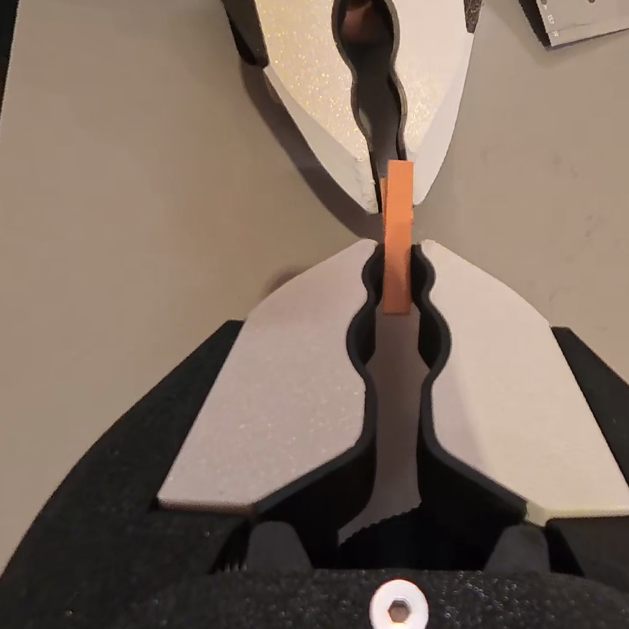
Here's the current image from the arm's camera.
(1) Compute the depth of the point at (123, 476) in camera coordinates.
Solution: I'd say 7.4 cm.
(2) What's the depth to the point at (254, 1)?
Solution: Maybe 14.1 cm.
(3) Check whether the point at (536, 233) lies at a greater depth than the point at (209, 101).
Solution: No.
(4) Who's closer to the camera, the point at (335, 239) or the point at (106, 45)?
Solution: The point at (335, 239) is the nearer one.
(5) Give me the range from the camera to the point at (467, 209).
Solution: I'd say 21.0 cm.
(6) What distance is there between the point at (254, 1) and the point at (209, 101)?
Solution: Roughly 10.4 cm in a straight line.
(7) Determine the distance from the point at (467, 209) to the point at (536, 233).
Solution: 3.3 cm
